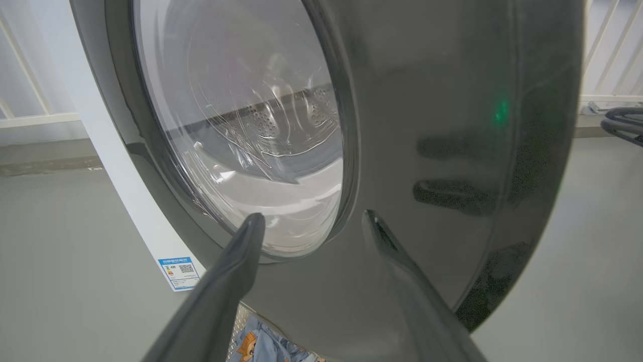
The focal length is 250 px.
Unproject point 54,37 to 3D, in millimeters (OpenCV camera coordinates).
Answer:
(-342, -178, 289)

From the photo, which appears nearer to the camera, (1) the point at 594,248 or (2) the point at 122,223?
(1) the point at 594,248

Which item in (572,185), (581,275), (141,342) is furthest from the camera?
(572,185)

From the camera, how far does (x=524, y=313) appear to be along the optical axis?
0.523 meters

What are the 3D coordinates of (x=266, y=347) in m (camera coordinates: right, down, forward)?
(-0.095, 0.295, 0.423)

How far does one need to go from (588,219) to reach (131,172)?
4.130 feet

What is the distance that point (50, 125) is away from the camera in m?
1.124

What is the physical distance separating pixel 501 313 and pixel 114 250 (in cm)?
102.1

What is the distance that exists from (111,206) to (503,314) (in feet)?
4.088

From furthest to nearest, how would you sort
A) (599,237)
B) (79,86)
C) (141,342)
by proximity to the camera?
(599,237), (141,342), (79,86)

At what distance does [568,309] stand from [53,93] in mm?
1942

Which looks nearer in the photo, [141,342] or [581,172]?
[141,342]

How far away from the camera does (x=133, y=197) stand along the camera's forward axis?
421 millimetres

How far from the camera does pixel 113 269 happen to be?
645 millimetres

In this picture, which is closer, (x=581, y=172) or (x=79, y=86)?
(x=79, y=86)

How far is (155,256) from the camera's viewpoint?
50.1 cm

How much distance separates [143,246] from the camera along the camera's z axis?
0.719 m

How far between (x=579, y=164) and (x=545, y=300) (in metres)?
0.902

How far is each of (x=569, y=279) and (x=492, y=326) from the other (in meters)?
0.286

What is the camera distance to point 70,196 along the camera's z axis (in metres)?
0.931

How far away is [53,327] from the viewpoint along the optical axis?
1.660 ft

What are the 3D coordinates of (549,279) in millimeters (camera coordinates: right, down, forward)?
(570, 258, 596)

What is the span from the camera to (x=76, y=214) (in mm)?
847
